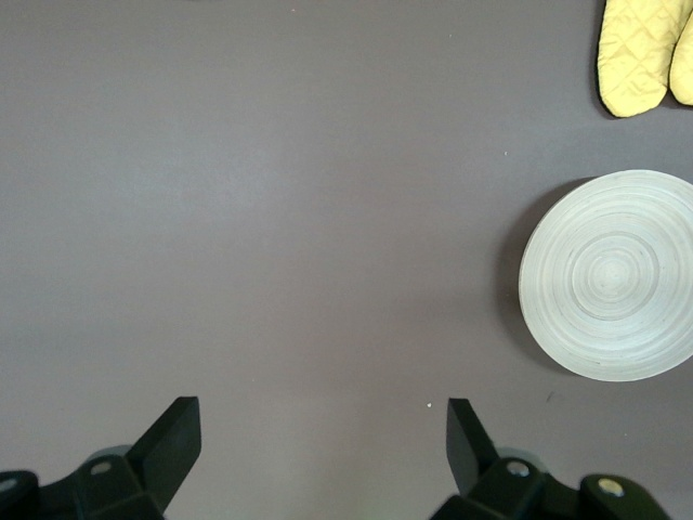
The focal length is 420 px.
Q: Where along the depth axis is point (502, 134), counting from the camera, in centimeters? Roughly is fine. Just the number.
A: 59
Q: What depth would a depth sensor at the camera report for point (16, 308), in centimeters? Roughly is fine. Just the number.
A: 63
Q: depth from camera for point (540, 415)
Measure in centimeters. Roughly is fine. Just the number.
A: 65
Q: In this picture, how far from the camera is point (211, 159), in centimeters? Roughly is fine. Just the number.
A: 60
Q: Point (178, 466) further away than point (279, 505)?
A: No.
